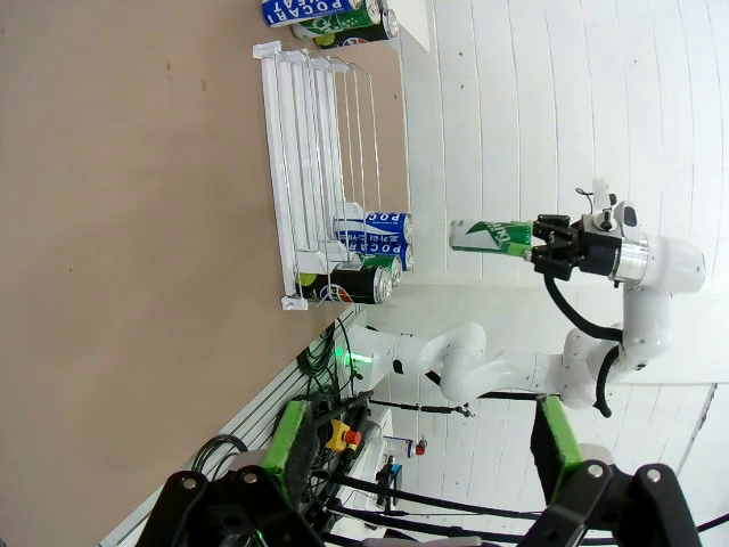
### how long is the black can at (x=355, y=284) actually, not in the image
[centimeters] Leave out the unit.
13.3

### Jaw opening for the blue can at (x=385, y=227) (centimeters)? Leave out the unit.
5.3

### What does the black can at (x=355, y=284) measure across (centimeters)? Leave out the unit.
5.1

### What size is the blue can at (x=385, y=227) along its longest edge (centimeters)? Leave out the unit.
13.7

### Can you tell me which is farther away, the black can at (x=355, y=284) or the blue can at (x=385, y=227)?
blue can

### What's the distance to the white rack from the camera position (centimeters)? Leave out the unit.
60.5

